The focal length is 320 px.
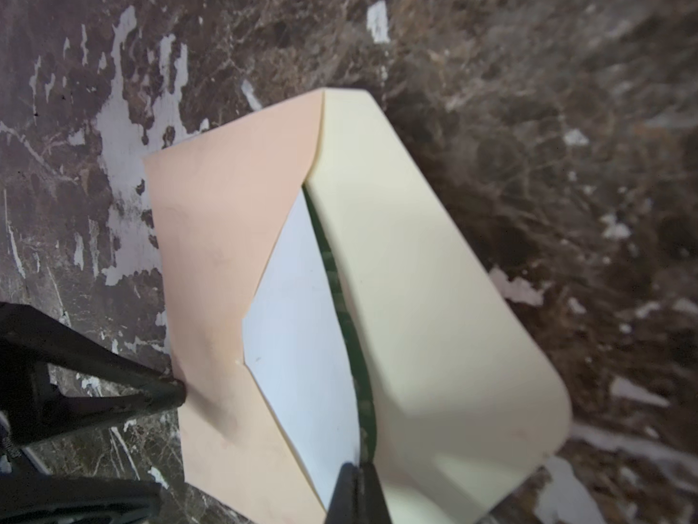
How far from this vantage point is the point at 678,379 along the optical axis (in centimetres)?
6.7

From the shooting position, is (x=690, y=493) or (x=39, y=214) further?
(x=39, y=214)

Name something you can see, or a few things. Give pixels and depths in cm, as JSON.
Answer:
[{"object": "letter", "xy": [296, 330], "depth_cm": 11.9}, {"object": "envelope", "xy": [217, 260], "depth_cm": 14.1}]

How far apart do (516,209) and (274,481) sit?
0.135m

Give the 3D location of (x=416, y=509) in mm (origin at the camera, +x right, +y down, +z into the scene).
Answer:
(21, 73, 99)

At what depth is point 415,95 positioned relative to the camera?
3.61 inches

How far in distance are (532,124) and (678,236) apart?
3.7cm

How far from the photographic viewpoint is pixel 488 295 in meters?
0.085

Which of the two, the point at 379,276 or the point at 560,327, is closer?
the point at 560,327

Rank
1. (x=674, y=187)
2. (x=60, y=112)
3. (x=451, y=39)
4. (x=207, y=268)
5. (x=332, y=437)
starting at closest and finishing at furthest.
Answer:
(x=674, y=187)
(x=451, y=39)
(x=332, y=437)
(x=207, y=268)
(x=60, y=112)

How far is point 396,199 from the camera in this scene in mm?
95

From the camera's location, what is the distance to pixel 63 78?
0.209 meters

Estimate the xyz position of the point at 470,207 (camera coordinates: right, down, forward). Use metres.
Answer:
(0.033, -0.014, 0.086)

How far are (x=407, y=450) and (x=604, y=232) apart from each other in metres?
0.077

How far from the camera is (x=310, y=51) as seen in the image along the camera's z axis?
10.9cm

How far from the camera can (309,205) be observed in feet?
0.363

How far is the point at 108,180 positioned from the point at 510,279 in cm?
21.5

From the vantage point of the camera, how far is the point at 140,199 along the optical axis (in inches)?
6.85
